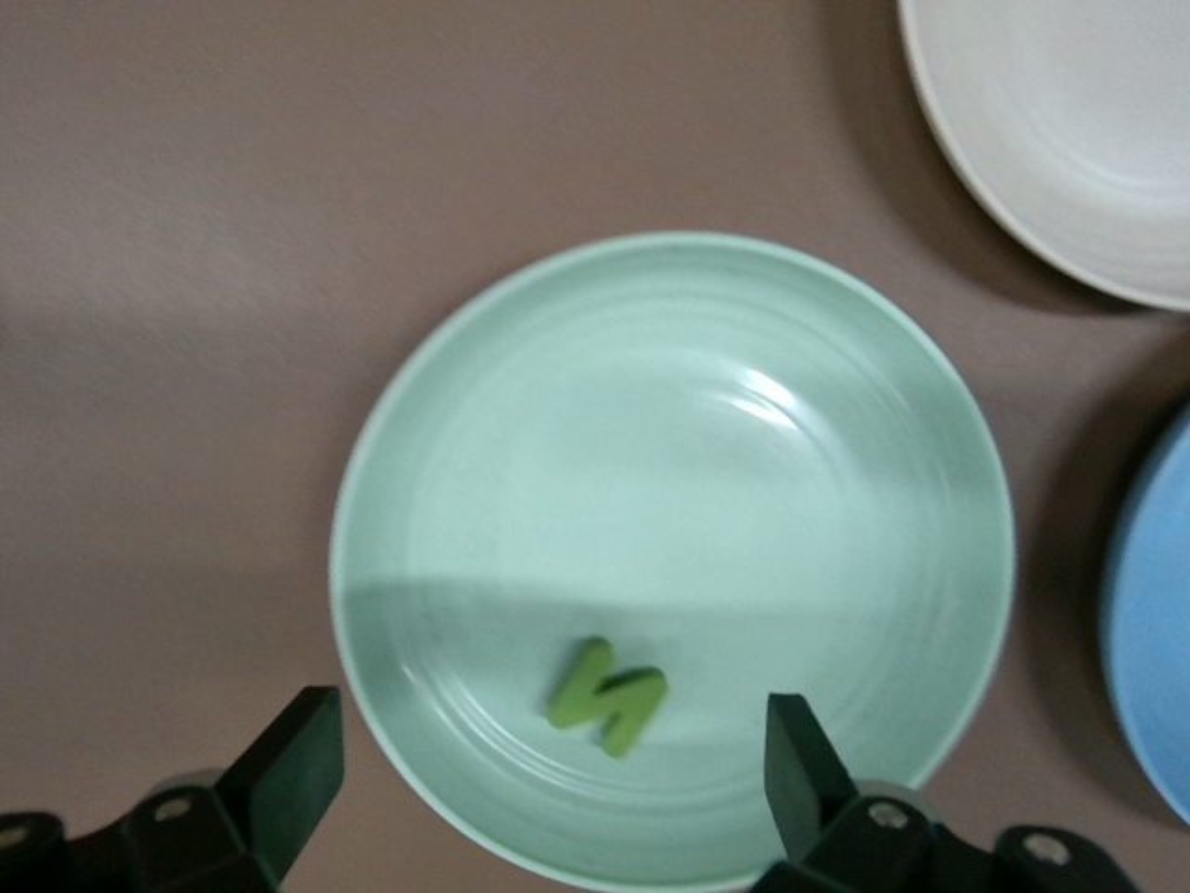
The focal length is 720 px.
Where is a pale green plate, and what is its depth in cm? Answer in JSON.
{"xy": [683, 447], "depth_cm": 22.4}
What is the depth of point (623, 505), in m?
0.23
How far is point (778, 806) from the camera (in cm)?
13.9
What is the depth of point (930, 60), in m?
0.20
